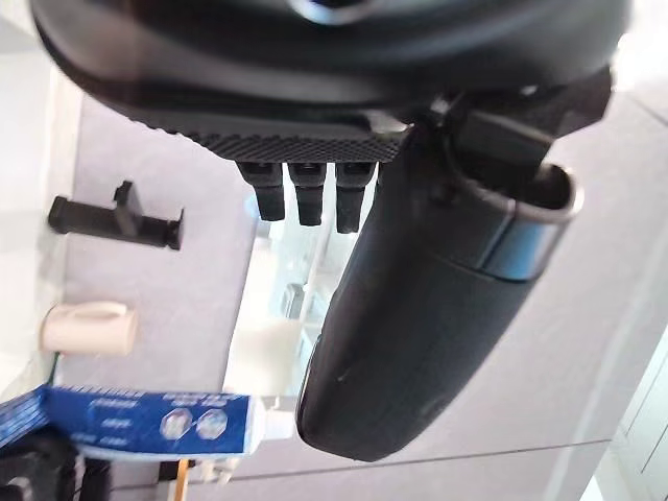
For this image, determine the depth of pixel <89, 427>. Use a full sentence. The depth at pixel <89, 427> is 16.8cm.
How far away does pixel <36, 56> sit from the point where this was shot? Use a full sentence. The camera sees pixel <36, 56> at a depth of 35.1cm.
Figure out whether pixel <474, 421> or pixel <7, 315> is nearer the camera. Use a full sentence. In this photo, of pixel <7, 315> and pixel <474, 421>, the one closer to the camera is pixel <7, 315>.
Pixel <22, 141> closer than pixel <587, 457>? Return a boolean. True
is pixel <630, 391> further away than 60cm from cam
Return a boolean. True
